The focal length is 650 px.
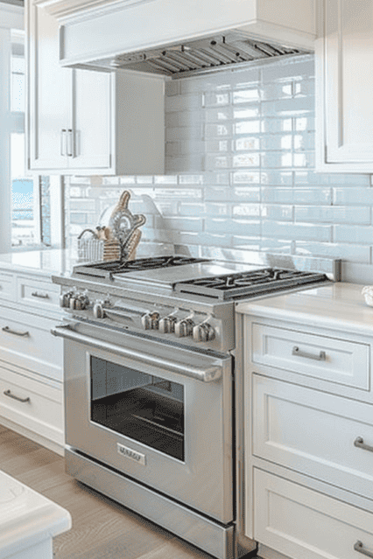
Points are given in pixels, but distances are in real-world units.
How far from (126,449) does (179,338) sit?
0.57 meters

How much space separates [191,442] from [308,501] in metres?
0.46

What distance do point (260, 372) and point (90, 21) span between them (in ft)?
5.51

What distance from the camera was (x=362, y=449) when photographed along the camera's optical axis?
193cm

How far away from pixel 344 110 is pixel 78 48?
128 centimetres

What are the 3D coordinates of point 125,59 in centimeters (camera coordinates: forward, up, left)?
(277, 96, 27)

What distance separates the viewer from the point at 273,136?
2831 mm

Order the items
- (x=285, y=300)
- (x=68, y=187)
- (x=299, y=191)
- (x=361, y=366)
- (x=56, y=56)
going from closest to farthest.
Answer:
1. (x=361, y=366)
2. (x=285, y=300)
3. (x=299, y=191)
4. (x=56, y=56)
5. (x=68, y=187)

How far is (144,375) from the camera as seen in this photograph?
255 cm

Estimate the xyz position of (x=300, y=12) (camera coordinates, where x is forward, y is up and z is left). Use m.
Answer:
(2.21, 0.95, -0.41)

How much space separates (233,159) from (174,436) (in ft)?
4.29

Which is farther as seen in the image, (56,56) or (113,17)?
(56,56)

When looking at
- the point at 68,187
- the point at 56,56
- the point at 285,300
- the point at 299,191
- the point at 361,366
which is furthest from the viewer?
the point at 68,187

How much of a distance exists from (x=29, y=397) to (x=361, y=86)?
7.35ft

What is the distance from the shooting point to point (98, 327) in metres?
2.74

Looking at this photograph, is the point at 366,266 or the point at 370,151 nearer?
the point at 370,151

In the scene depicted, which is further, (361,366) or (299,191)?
(299,191)

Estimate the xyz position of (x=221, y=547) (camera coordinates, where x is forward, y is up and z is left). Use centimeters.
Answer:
(230, -91, -12)

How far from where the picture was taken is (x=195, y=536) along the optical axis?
2.40 m

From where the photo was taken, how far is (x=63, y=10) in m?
2.84

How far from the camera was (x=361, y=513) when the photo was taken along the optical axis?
1.96 metres

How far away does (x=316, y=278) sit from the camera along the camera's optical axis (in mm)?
2593

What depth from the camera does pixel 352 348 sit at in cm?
192
